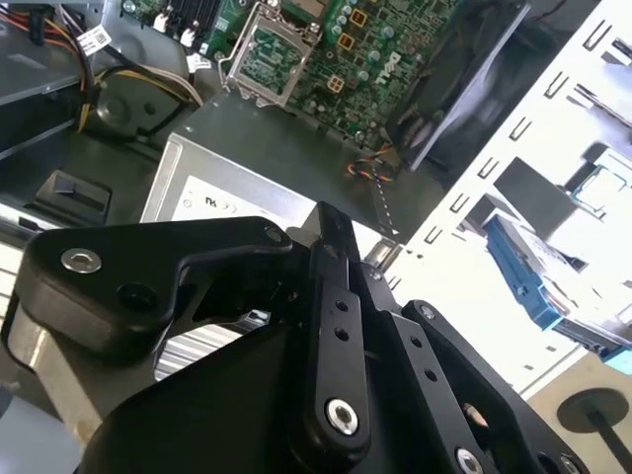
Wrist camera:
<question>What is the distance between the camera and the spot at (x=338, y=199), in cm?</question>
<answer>24 cm.</answer>
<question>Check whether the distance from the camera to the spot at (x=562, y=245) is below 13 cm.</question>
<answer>No.</answer>
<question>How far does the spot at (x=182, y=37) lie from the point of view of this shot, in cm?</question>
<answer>29 cm.</answer>
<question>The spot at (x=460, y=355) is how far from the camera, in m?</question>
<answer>0.10 m.</answer>
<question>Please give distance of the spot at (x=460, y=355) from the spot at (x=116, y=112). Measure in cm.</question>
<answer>36 cm.</answer>
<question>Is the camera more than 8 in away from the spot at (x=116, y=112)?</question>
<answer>Yes.</answer>
